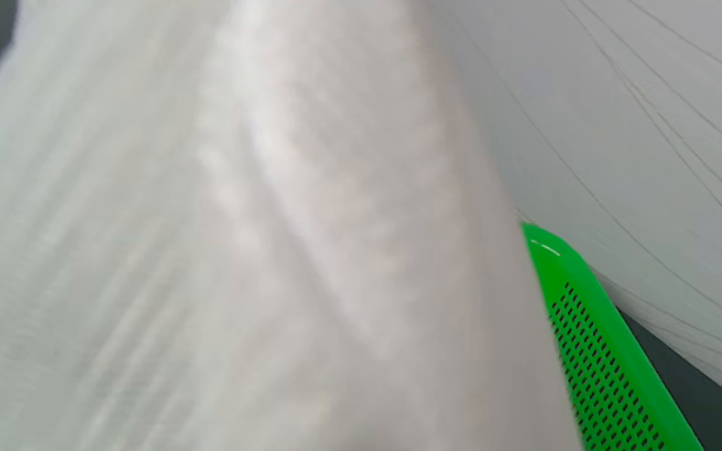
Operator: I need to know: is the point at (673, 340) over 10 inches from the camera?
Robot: yes
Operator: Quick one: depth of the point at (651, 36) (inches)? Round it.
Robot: approx. 20 inches
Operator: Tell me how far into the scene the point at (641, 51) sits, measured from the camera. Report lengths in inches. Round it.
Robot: approx. 21 inches
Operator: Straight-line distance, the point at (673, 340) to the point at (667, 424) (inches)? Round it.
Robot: approx. 8 inches
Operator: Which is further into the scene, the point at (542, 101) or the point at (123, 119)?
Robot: the point at (542, 101)
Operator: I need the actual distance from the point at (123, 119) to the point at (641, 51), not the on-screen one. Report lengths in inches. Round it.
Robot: approx. 22 inches
